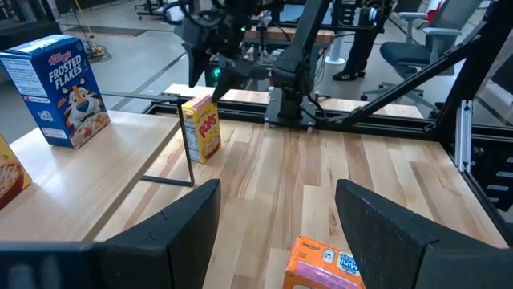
<question>Quick one: in the image, is the blue cereal box seen at 45,63 right of the orange box seen at 321,268 or left of it?
A: right B: left</question>
<answer>B</answer>
<question>On the screen, which way vertically is the orange box seen at 321,268 from the blue cereal box seen at 45,63? Up or down?
A: up B: down</question>
<answer>B</answer>
<question>In the direction the gripper is pointing, would moving 11 cm take the fingertips beyond the orange box seen at 321,268?
A: Yes B: No</question>
<answer>A</answer>
<question>Does 40 cm of forward motion undershoot the blue cereal box seen at 45,63, in terms of where the gripper's fingertips end up?
A: Yes B: No</question>
<answer>B</answer>
